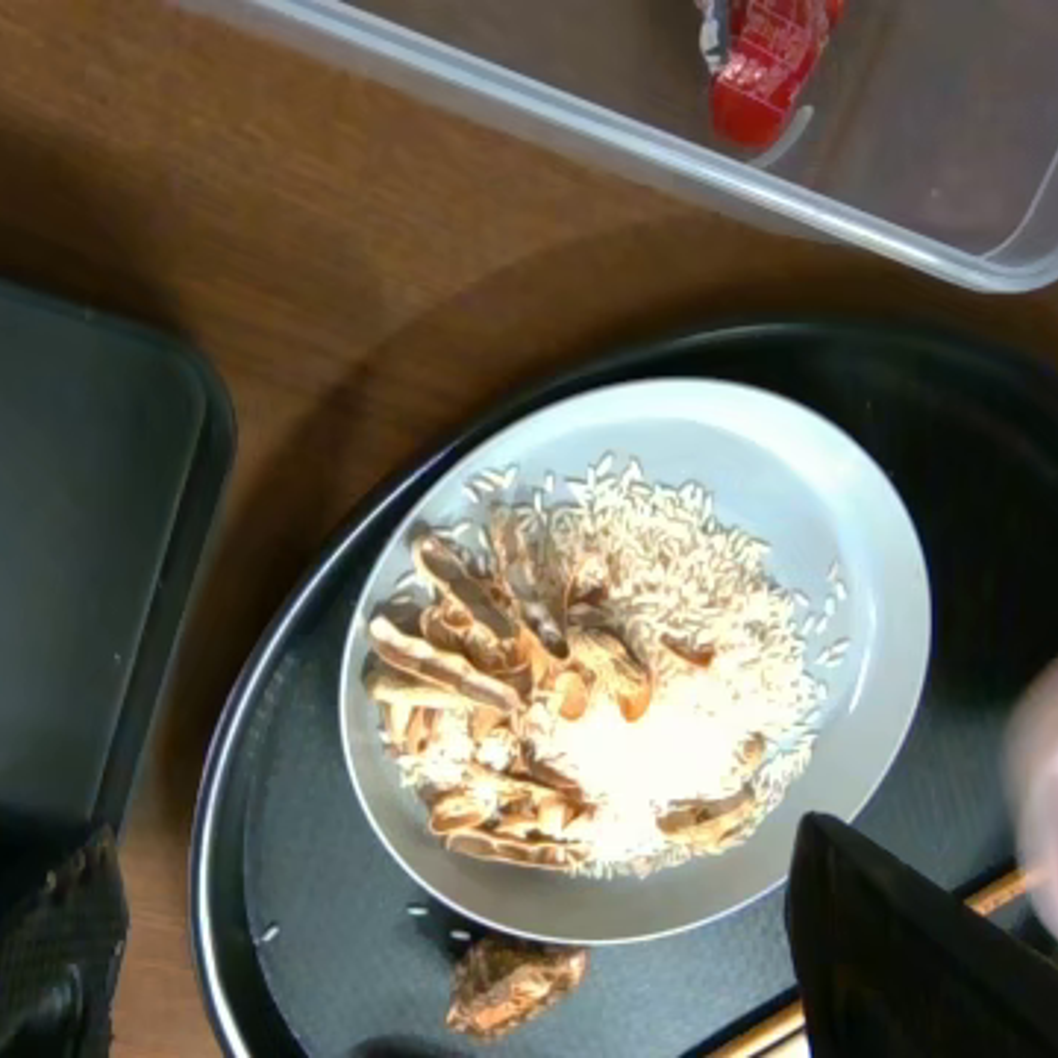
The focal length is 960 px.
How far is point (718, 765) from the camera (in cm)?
30.8
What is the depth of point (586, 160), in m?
0.26
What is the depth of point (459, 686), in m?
0.28
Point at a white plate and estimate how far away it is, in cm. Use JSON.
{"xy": [718, 436], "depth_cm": 28.3}
